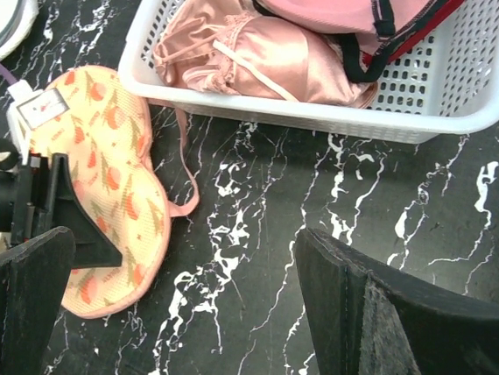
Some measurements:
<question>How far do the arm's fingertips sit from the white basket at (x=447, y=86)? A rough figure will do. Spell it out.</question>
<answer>thirty-five centimetres</answer>
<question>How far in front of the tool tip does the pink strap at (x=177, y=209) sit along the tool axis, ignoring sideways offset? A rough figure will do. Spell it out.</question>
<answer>seventeen centimetres</answer>
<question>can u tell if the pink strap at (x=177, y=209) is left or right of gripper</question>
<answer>left</answer>
